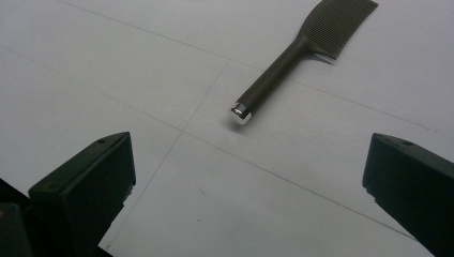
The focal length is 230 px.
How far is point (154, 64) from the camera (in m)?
0.248
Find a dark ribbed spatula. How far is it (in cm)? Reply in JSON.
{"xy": [336, 17], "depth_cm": 25.0}
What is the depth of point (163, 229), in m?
0.176
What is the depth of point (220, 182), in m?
0.188
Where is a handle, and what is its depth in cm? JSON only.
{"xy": [253, 99], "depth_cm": 20.0}
